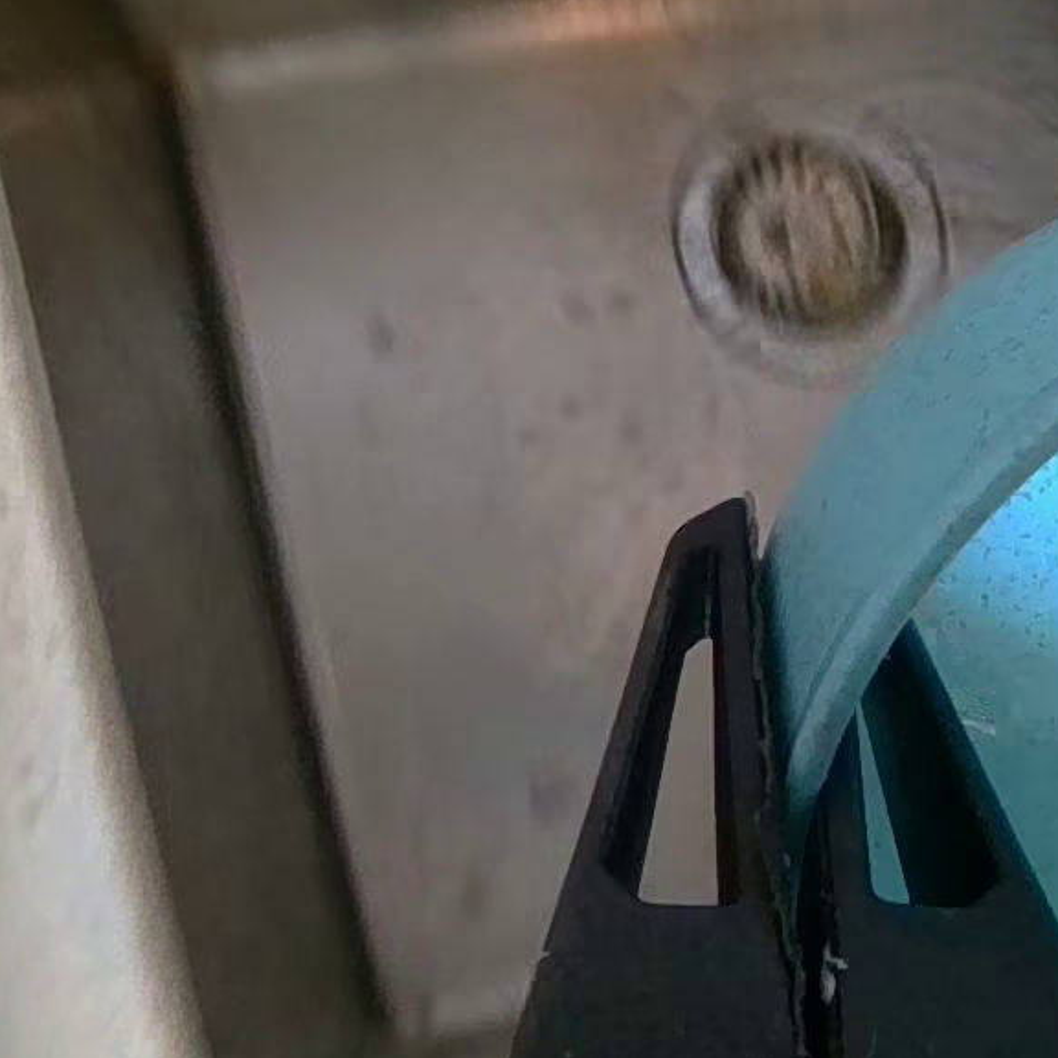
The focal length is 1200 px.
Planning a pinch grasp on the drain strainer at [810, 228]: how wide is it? About 112 millimetres.
